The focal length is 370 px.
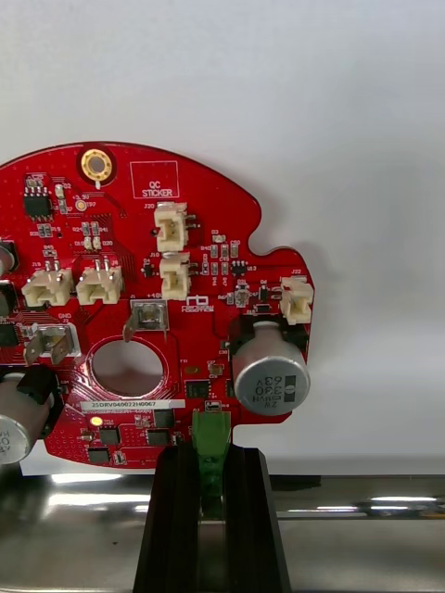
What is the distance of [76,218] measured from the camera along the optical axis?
7.9 centimetres

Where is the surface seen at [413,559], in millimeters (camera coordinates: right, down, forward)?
(64, 87, 115)

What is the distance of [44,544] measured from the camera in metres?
0.12

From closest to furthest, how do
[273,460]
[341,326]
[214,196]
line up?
[214,196] < [341,326] < [273,460]

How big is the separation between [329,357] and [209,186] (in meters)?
0.06

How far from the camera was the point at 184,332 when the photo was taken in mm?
91

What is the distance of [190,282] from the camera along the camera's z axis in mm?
84

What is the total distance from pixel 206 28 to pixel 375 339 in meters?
0.09

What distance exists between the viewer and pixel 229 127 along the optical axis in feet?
0.27

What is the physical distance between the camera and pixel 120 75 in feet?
0.25

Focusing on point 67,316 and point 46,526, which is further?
point 46,526

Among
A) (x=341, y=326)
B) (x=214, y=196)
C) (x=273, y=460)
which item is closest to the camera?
(x=214, y=196)

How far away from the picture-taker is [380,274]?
3.78 inches

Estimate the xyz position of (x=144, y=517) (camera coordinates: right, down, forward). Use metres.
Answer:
(-0.024, 0.080, 0.125)

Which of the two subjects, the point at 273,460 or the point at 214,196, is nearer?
the point at 214,196

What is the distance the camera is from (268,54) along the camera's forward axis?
0.08m

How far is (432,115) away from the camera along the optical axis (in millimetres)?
80

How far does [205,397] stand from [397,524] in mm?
84

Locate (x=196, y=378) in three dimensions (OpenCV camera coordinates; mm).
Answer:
(-5, 25, 98)

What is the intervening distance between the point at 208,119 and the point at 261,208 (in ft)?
0.08

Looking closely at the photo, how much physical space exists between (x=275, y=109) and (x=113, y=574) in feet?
0.47

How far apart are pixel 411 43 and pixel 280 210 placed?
0.141 ft

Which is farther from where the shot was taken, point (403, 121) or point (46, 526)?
point (46, 526)
